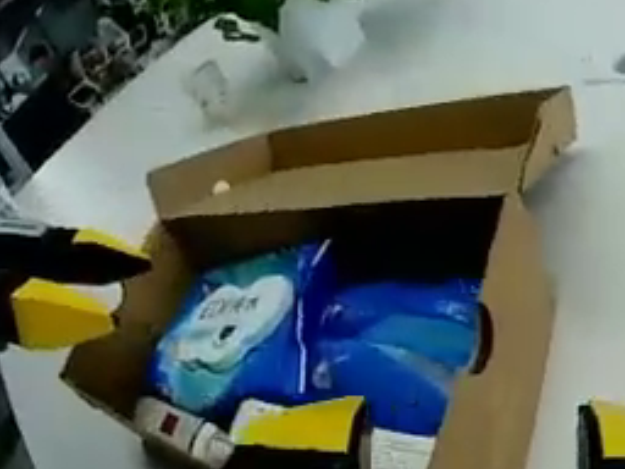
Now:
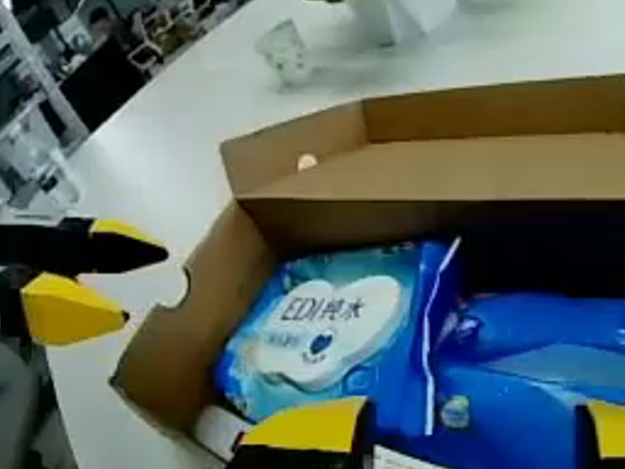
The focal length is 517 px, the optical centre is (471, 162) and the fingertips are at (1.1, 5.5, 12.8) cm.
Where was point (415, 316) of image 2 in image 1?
[294, 302]
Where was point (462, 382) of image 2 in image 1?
[328, 351]
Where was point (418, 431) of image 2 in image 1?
[294, 391]
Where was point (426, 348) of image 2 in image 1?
[300, 325]
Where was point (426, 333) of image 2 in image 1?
[300, 314]
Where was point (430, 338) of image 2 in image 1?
[305, 318]
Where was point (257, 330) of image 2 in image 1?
[181, 330]
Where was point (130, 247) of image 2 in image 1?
[110, 257]
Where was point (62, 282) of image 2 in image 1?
[51, 286]
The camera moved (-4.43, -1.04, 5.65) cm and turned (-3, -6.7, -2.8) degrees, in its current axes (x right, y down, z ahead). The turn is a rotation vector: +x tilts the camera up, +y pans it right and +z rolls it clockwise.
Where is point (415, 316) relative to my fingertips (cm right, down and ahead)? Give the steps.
Match in image 1: (294, 302)
Lens distortion: too large to triangulate
Depth ≈ 22.2 cm
Right of the camera ≈ -2.5 cm
Down from the camera ≈ 6.8 cm
Offset = (right, down, depth) - fingertips = (-2.5, 6.8, 22.2) - (1.1, 5.5, 12.8) = (-3.6, 1.3, 9.4) cm
Between the fingers? no
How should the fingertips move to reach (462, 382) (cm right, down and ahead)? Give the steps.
Match in image 1: (328, 351)
Lens distortion: too large to triangulate
Depth ≈ 19.4 cm
Right of the camera ≈ -0.4 cm
Down from the camera ≈ 8.8 cm
Offset = (right, down, depth) - fingertips = (-0.4, 8.8, 19.4) - (1.1, 5.5, 12.8) = (-1.5, 3.3, 6.6) cm
Between the fingers? no
